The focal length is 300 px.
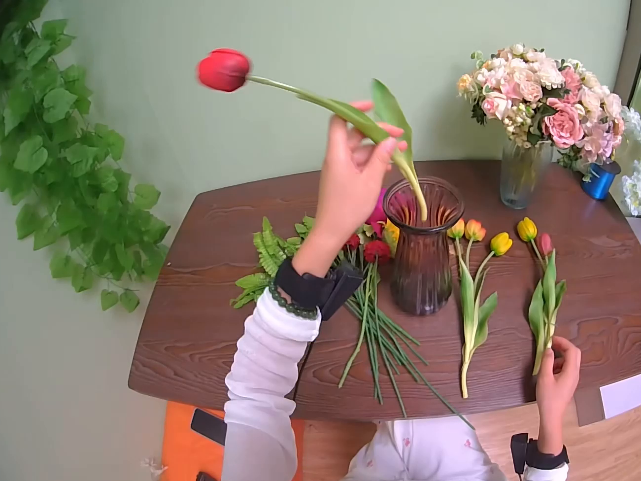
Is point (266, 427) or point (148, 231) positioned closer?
point (266, 427)

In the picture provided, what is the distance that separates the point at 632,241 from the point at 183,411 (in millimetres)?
1359

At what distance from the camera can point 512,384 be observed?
0.348 meters

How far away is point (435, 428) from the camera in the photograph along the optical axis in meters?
0.439

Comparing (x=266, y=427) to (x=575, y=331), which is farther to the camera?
(x=575, y=331)

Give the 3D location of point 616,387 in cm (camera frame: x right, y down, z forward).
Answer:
(96.8, 48.6, 54.9)

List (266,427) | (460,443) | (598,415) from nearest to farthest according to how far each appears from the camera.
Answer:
1. (266,427)
2. (460,443)
3. (598,415)

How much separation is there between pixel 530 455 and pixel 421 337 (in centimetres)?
26.8

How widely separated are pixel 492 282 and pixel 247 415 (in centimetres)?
44.0

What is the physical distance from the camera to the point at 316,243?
28.2cm

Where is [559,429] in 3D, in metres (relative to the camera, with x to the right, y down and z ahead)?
(0.312, 0.257, 0.252)

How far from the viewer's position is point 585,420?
0.630m

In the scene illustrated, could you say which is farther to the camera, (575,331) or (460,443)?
(460,443)

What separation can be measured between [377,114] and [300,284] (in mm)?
206

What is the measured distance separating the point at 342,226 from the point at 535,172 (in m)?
0.456

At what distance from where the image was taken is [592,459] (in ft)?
1.827

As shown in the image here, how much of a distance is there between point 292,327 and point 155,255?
2.176 ft

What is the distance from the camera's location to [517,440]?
1.018 ft

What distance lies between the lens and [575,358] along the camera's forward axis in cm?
28.6

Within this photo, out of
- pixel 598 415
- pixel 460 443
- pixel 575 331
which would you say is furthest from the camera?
pixel 598 415

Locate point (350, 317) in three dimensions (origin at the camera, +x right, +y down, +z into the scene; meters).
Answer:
(0.048, 0.125, 0.477)

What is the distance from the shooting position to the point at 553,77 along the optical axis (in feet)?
0.948

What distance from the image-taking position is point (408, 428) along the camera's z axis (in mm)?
454
